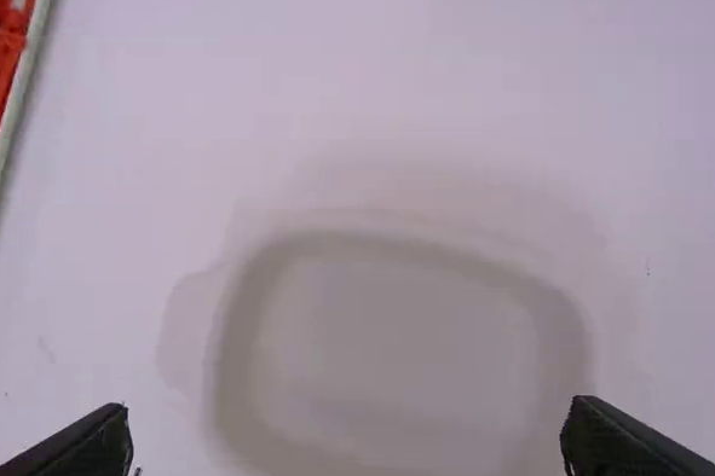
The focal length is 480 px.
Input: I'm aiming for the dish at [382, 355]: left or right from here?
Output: right
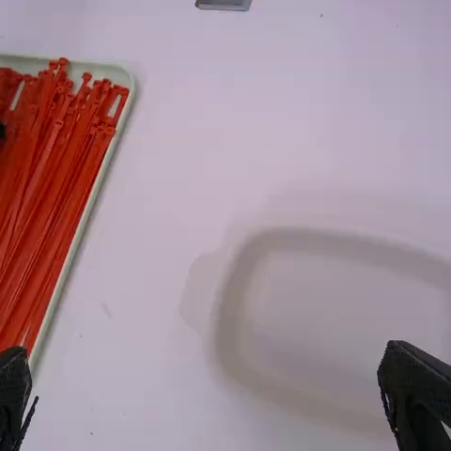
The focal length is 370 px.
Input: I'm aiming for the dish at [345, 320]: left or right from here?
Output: right
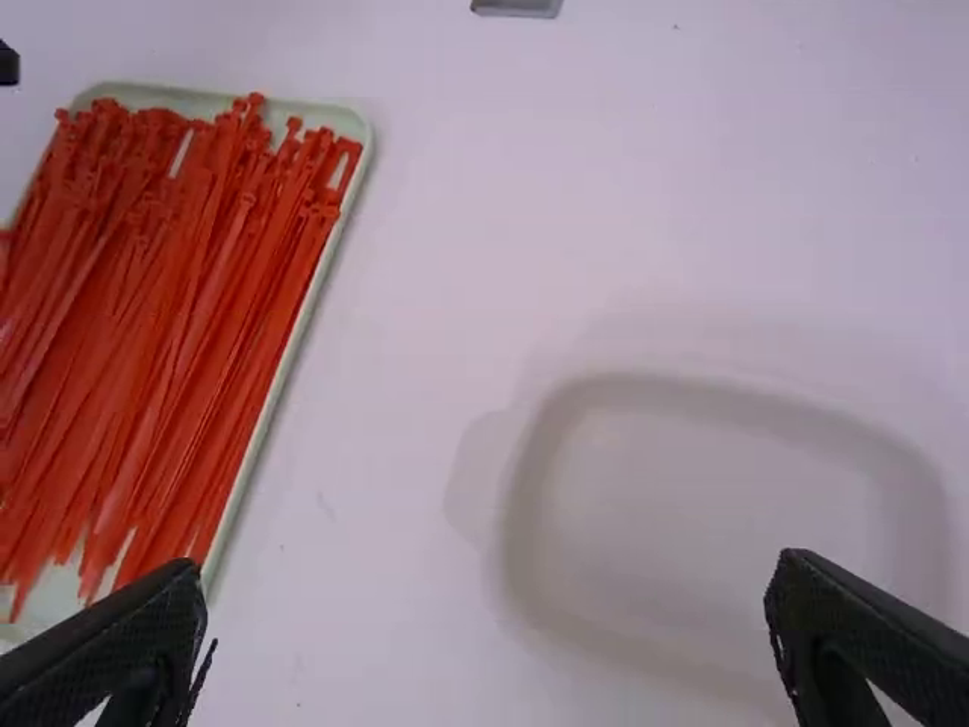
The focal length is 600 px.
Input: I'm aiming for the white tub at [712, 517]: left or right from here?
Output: right
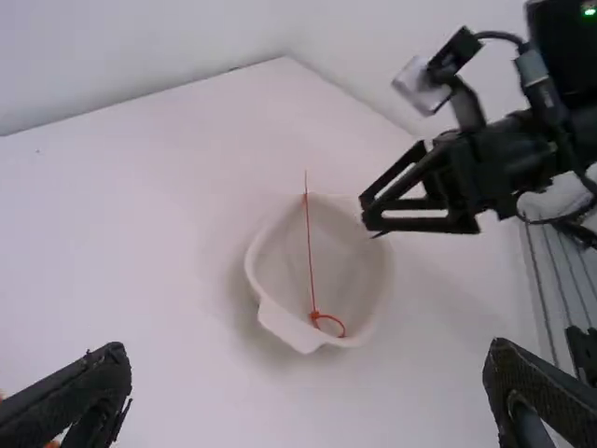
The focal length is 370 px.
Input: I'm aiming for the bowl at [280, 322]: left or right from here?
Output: left
